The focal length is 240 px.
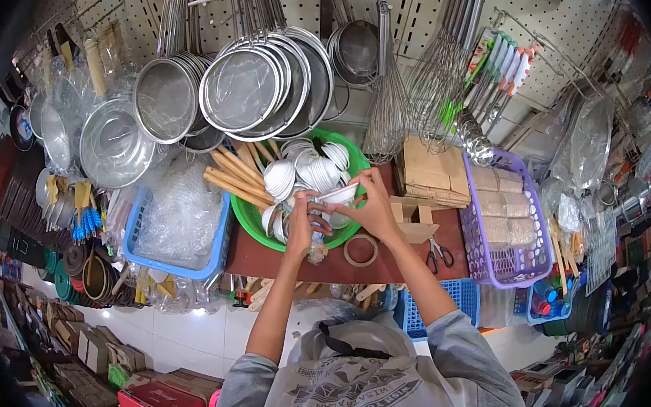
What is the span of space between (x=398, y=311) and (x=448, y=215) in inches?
19.65

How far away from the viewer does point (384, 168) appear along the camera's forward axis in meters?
0.729

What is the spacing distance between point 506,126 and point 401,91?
1.562 ft

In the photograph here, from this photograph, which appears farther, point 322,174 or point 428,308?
point 322,174

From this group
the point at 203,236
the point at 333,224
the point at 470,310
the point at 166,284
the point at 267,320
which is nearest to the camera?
the point at 267,320

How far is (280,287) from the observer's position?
0.406 metres

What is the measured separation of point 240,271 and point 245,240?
0.089m

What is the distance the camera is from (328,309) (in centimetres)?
94.9

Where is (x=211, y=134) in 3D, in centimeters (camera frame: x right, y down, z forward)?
(-24.7, -14.8, 45.6)

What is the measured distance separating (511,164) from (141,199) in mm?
1229

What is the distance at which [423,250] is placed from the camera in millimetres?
631

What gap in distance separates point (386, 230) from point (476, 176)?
42.6 centimetres

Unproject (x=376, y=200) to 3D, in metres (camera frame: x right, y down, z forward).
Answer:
(0.091, -0.005, 0.420)

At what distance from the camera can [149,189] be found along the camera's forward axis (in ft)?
1.779

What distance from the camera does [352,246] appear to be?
637 mm

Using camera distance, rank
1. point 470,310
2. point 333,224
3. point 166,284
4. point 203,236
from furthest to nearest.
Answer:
point 470,310, point 166,284, point 333,224, point 203,236

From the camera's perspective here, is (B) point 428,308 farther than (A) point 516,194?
No

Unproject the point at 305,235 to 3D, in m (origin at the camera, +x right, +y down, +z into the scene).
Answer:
(-0.037, 0.059, 0.427)

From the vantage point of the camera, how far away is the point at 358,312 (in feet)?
2.932

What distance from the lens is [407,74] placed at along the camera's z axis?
1.446ft

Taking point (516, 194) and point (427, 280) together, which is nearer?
point (427, 280)

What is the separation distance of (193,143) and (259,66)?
26.8cm

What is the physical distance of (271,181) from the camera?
20.98 inches
